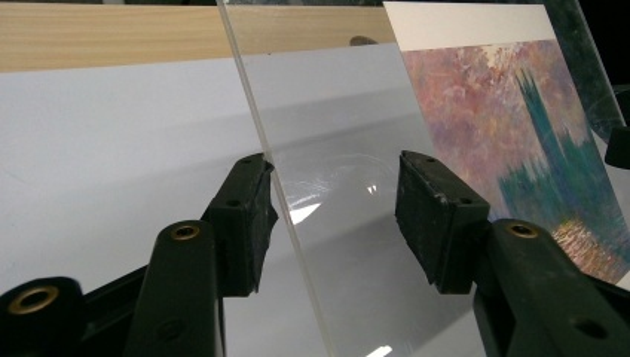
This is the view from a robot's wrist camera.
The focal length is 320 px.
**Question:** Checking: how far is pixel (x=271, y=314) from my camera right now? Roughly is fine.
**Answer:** Depth: 188 mm.

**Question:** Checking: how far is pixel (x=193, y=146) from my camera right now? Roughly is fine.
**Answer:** Depth: 227 mm.

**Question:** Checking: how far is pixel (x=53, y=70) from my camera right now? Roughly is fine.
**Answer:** Depth: 222 mm.

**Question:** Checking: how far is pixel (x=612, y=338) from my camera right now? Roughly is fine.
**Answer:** Depth: 49 mm.

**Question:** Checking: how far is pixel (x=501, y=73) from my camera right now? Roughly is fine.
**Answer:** Depth: 190 mm.

